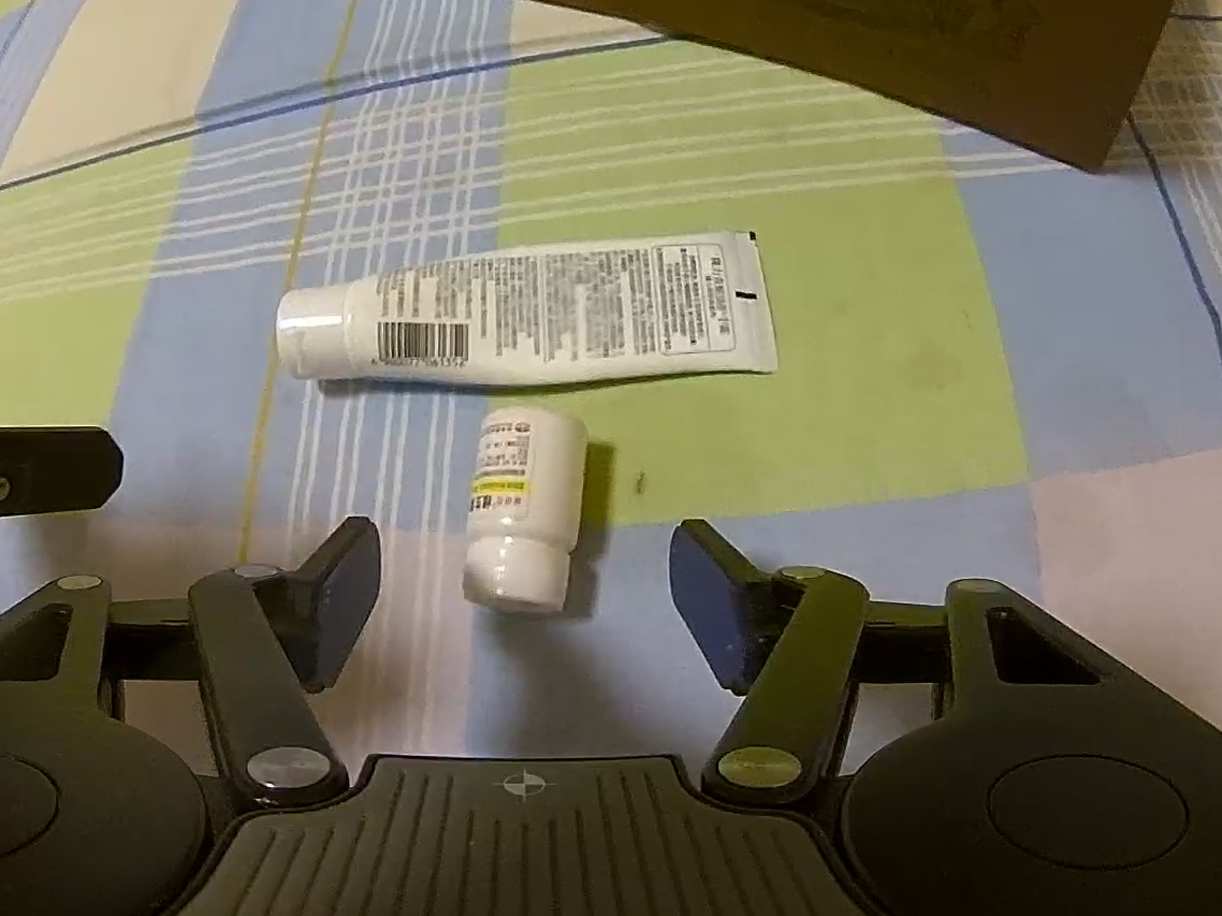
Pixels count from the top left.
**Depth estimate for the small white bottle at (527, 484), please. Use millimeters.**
189 millimeters or so.

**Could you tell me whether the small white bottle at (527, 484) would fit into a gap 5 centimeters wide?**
Yep.

